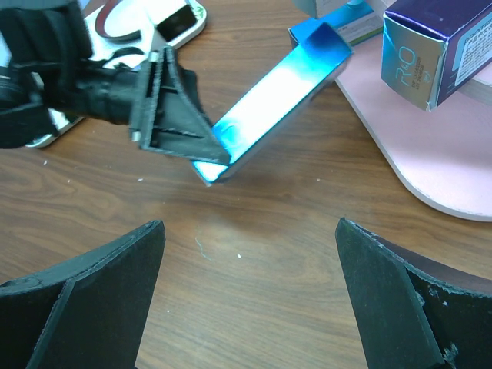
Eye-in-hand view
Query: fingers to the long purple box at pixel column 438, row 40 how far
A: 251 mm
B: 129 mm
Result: B
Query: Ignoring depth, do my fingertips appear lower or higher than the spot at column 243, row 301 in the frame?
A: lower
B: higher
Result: B
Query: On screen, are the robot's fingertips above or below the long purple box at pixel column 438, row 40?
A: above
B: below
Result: B
